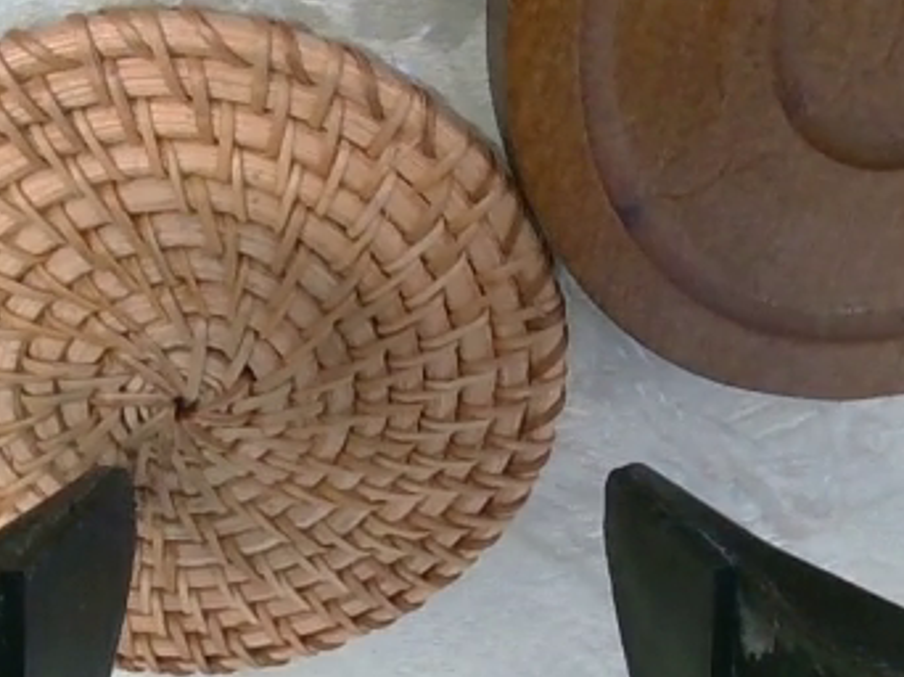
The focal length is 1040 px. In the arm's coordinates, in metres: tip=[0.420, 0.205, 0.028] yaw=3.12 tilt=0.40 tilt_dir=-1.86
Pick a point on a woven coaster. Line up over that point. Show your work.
Woven coaster: at (196, 252)
Where the gripper would land: (364, 458)
Offset right in the picture ≈ -0.022 m
Offset up in the picture ≈ 0.034 m
Picture right, in the arm's axes = (cos(yaw), sin(yaw)) = (cos(3.12), sin(3.12)) = (-1.000, 0.022)
Picture up, in the arm's axes = (-sin(yaw), cos(yaw)) = (-0.022, -1.000)
Move = offset right · picture right + offset up · picture up = -0.022 · (-1.000, 0.022) + 0.034 · (-0.022, -1.000) = (0.021, -0.034) m
Goal = tip + move = (0.420, 0.205) + (0.021, -0.034) = (0.441, 0.171) m
Length of the move = √(0.021² + (-0.034)²) = 0.040 m
Lined up to begin with (within 0.02 m)? 0.040 ≥ 0.02, so no
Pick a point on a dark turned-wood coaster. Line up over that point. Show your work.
Dark turned-wood coaster: at (849, 40)
Where the gripper would land: (364, 458)
Offset right in the picture ≈ 0.062 m
Offset up in the picture ≈ 0.060 m
Picture right, in the arm's axes = (cos(yaw), sin(yaw)) = (cos(3.12), sin(3.12)) = (-1.000, 0.022)
Picture up, in the arm's axes = (-sin(yaw), cos(yaw)) = (-0.022, -1.000)
Move = offset right · picture right + offset up · picture up = 0.062 · (-1.000, 0.022) + 0.060 · (-0.022, -1.000) = (-0.063, -0.059) m
Goal = tip + move = (0.420, 0.205) + (-0.063, -0.059) = (0.357, 0.146) m
Length of the move = √((-0.063)² + (-0.059)²) = 0.086 m
Lined up to begin with (within 0.02 m)? 0.086 ≥ 0.02, so no
